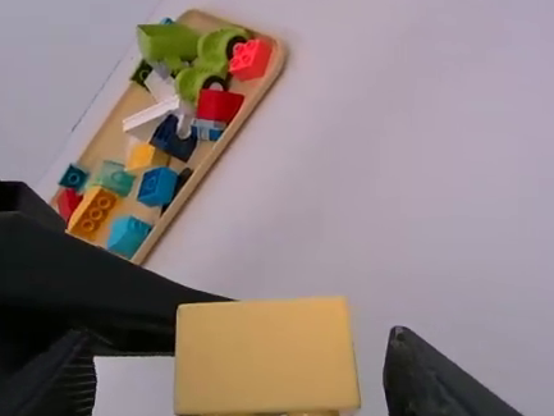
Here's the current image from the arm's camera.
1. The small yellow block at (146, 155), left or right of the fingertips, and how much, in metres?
left 0.095 metres
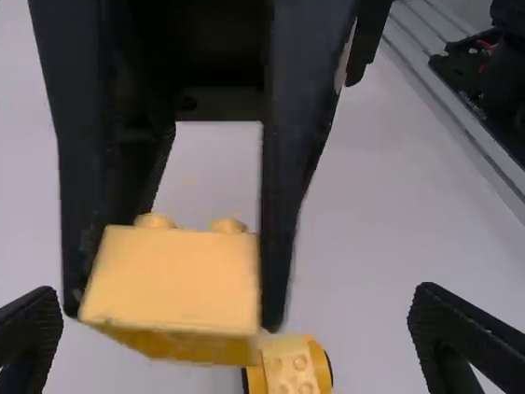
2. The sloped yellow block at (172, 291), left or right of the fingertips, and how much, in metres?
left 0.012 metres
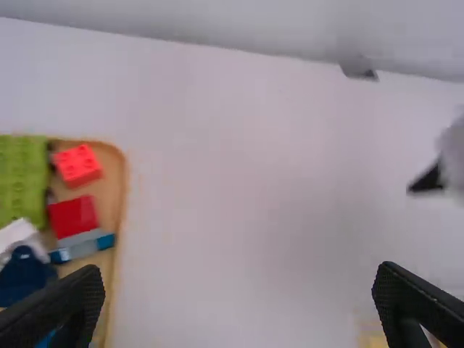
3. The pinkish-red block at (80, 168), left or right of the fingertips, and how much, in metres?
left 0.147 metres
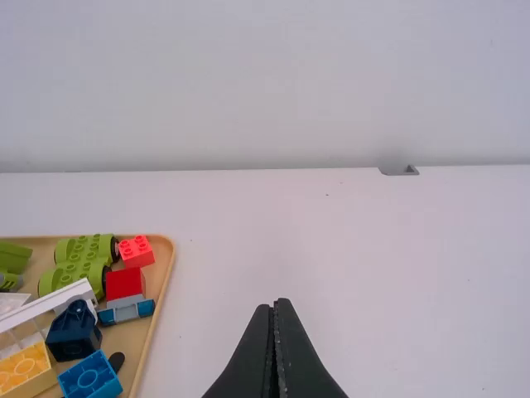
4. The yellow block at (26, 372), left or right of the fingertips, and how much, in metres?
left 0.183 metres
